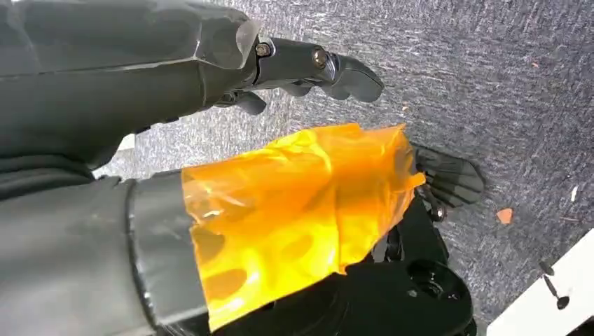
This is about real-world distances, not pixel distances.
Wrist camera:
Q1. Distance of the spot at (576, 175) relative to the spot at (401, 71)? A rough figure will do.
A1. About 328mm.

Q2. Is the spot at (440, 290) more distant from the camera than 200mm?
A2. Yes.

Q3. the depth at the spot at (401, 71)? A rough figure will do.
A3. About 576mm.

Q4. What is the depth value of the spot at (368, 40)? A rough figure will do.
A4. About 597mm.

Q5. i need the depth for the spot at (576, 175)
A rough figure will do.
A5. About 458mm.

